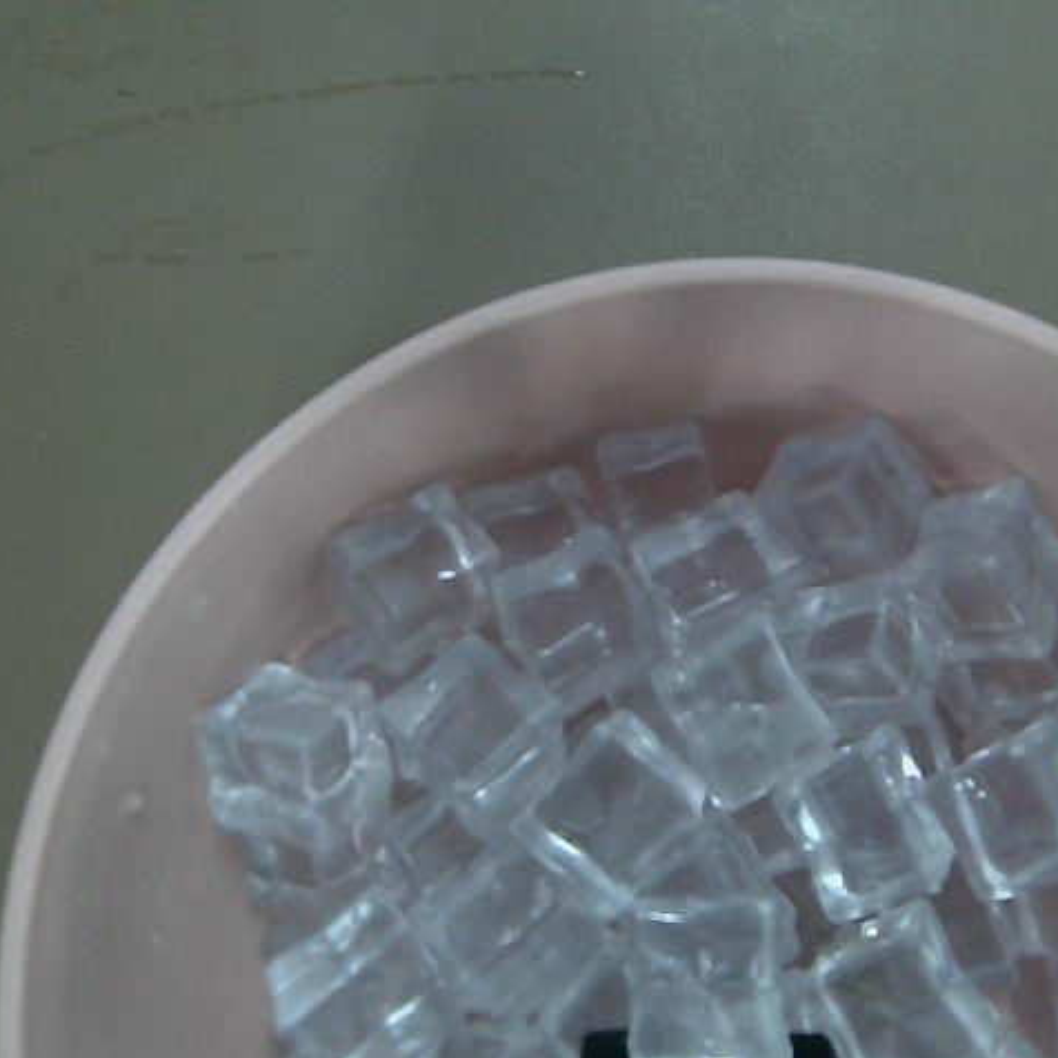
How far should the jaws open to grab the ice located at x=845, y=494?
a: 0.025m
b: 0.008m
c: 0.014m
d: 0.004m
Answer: a
